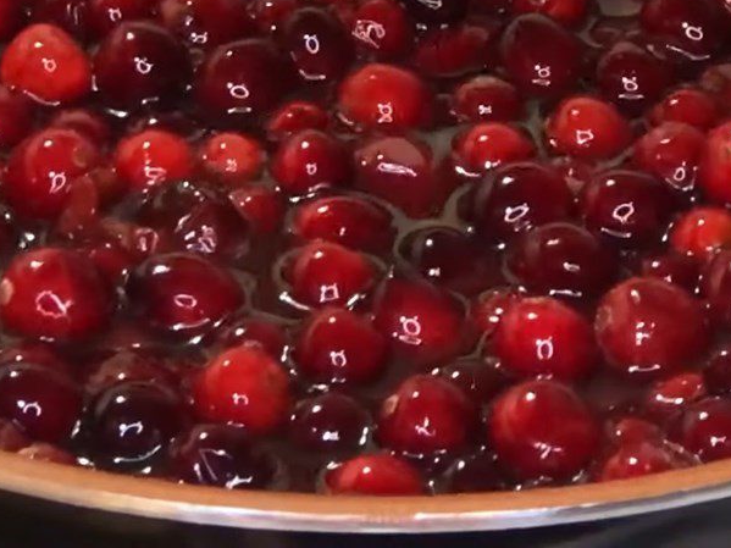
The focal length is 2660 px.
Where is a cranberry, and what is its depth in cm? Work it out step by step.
Position in the image: (649, 327)
Edges: (596, 317), (707, 337)
Apparent size = sqrt((707 - 596)^2 + (337 - 317)^2) = 113 px
True size: about 1.6 cm
Depth = focal length * true size / apparent size = 2660 * 1.6 / 113 = 37.7 cm
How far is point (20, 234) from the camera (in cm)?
39.7
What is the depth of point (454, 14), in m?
0.43
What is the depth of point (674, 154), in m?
0.40
